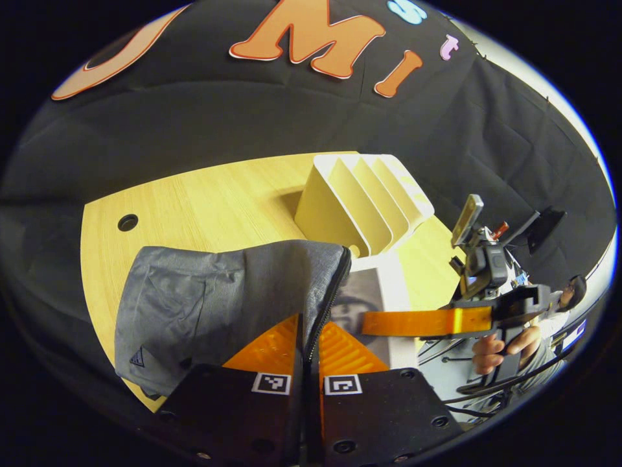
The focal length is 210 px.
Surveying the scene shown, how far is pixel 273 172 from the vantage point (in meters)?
0.647

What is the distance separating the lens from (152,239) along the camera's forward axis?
1.188ft

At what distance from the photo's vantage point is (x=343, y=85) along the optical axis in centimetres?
50.0

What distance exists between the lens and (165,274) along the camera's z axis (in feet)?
0.960

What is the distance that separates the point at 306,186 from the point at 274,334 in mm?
388

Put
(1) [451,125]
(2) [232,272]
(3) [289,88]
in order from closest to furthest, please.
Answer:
(2) [232,272] → (3) [289,88] → (1) [451,125]

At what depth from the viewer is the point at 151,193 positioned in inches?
17.33

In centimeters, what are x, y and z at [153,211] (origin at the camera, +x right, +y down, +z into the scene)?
(-39.4, -6.7, 40.9)

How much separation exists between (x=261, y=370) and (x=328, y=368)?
3.1cm

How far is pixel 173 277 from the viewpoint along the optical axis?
0.964 ft

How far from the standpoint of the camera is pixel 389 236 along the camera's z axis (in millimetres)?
407

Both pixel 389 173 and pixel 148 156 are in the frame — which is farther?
pixel 389 173

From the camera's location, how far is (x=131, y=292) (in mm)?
244

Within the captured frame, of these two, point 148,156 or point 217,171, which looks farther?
point 217,171

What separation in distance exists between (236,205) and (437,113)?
117.2 cm

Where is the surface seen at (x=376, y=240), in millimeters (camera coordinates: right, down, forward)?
(142, 18, 431)

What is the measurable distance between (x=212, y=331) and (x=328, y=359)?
0.269 m

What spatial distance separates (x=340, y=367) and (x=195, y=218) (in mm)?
474

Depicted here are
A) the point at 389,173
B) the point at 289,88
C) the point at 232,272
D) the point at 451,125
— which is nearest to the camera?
the point at 232,272

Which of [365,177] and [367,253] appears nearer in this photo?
[367,253]

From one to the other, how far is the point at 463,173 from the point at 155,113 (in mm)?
1431

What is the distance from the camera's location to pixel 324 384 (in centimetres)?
6.1

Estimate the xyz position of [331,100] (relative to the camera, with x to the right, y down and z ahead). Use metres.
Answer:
(0.071, -0.494, 0.550)
